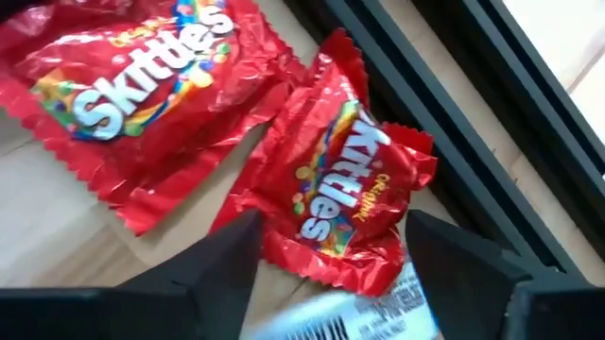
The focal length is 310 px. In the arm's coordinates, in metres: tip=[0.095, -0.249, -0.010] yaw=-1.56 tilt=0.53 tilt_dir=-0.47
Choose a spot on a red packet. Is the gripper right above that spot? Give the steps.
Red packet: pixel (337, 189)
Where the gripper would land: (338, 222)
Gap right in the image ~ -0.002 m
Gap up in the image ~ 0.011 m
Image right, in the arm's axes = (cos(yaw), sin(yaw)) = (cos(-1.56), sin(-1.56)) = (0.011, -1.000)
Image up, in the arm's axes = (-sin(yaw), cos(yaw)) = (1.000, 0.011)
Move = gap right * image right + gap up * image up = -0.002 * (0.011, -1.000) + 0.011 * (1.000, 0.011) = (0.011, 0.002) m
Target = tip + move = (0.095, -0.249) + (0.011, 0.002) = (0.106, -0.247) m
Distance to move = sqrt(0.011**2 + 0.002**2) = 0.011 m
Lined up (within 0.02 m)? 0.011 < 0.02, so yes
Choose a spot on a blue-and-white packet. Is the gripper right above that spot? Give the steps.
Blue-and-white packet: pixel (364, 307)
Where the gripper would land: (338, 222)
Gap right in the image ~ 0.012 m
Gap up in the image ~ -0.032 m
Image right, in the arm's axes = (cos(yaw), sin(yaw)) = (cos(-1.56), sin(-1.56)) = (0.011, -1.000)
Image up, in the arm's axes = (-sin(yaw), cos(yaw)) = (1.000, 0.011)
Move = gap right * image right + gap up * image up = 0.012 * (0.011, -1.000) + (-0.032) * (1.000, 0.011) = (-0.032, -0.012) m
Target = tip + move = (0.095, -0.249) + (-0.032, -0.012) = (0.063, -0.261) m
Distance to move = sqrt((-0.032)**2 + (-0.012)**2) = 0.034 m
Lined up (within 0.02 m)? 0.034 >= 0.02, so no
